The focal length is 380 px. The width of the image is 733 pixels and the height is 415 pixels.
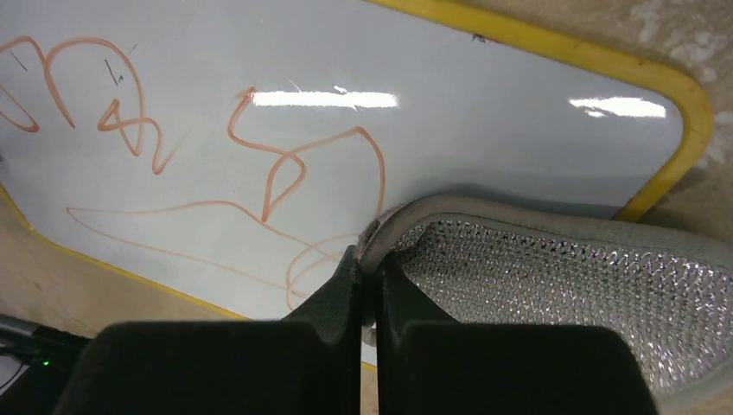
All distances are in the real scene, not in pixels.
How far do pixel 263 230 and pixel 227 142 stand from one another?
4.7 centimetres

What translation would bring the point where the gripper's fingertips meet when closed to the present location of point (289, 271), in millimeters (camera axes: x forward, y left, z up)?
(44, 41, -4)

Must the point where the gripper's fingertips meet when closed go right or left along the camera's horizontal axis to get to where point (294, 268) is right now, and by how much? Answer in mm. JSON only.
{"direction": "left", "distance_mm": 38}

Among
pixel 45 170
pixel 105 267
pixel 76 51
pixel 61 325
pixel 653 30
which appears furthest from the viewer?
pixel 61 325

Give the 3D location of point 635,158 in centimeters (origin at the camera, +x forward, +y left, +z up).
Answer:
(10.6, -7.5, 1.5)

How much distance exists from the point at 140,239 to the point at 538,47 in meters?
0.22

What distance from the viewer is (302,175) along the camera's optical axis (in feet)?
0.48

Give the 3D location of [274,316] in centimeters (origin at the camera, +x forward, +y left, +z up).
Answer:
(23.0, 6.1, -6.3)

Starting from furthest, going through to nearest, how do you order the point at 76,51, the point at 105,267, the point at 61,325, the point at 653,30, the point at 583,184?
the point at 61,325, the point at 105,267, the point at 76,51, the point at 583,184, the point at 653,30

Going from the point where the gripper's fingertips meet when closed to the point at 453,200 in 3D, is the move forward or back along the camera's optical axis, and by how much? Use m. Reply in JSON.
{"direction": "back", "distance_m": 0.029}

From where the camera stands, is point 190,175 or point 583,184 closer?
point 583,184

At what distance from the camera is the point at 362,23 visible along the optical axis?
103mm

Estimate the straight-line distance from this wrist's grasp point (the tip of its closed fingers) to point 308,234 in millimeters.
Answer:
37

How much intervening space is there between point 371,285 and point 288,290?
117 millimetres

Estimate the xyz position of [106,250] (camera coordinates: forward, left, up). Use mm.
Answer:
(239, 172, -24)

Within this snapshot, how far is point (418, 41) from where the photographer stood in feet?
0.33

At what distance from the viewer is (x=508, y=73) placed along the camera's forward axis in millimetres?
101

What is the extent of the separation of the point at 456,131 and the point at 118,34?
0.391 feet

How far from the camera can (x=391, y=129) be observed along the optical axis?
12.2cm

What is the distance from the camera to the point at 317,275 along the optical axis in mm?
187

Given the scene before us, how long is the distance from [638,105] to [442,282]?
0.08 meters

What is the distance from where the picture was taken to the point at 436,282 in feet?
0.42

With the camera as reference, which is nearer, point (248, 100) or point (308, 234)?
point (248, 100)

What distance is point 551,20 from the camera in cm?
9.0

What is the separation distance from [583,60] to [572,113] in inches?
0.58

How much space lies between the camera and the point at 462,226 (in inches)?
4.54
